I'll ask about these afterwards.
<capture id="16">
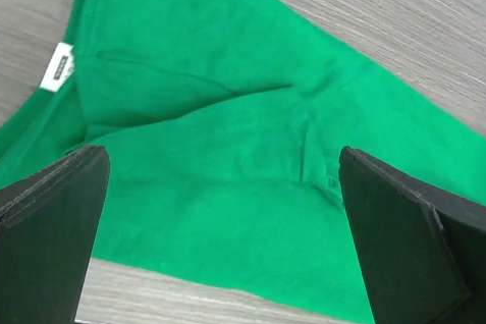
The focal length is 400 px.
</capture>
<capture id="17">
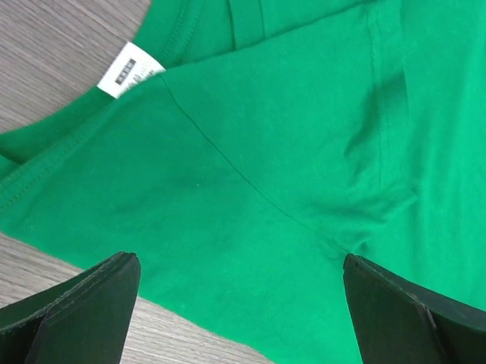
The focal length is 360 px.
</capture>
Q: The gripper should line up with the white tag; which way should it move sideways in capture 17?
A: left
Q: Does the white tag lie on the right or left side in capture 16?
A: left
